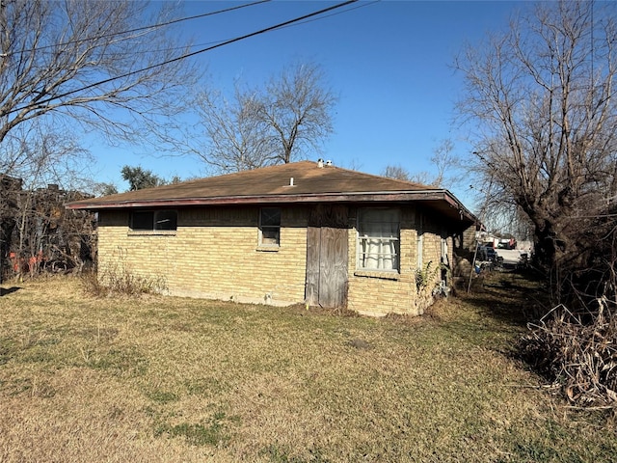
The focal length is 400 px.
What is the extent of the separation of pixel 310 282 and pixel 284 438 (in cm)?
600

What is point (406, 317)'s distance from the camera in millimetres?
8391

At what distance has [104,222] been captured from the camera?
12.8 meters

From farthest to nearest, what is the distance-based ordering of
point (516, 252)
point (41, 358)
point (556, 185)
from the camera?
1. point (516, 252)
2. point (556, 185)
3. point (41, 358)

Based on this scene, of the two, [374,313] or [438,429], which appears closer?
[438,429]

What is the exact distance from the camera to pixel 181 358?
564 cm

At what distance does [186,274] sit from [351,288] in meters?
4.84

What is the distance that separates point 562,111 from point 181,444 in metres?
16.3

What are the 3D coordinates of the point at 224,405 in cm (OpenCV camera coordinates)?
(-88, 181, 412)

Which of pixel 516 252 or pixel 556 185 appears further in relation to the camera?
pixel 516 252

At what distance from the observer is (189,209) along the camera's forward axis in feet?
36.4

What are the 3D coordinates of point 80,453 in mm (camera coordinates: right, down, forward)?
(-1791, 1745, 3111)

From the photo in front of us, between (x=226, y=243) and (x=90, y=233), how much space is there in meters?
8.55

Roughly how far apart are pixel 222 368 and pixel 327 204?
501 cm

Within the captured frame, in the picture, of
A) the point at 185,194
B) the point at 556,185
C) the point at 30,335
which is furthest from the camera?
the point at 556,185

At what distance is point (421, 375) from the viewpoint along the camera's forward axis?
5.12m

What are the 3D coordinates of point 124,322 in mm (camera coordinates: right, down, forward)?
(-3620, 1796, 7809)

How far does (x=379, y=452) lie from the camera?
10.8 feet

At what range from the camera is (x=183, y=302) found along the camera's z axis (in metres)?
10.3

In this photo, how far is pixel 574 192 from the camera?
13.6 metres

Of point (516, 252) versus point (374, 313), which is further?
point (516, 252)

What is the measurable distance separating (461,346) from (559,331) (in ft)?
5.62

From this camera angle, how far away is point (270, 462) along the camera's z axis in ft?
10.3
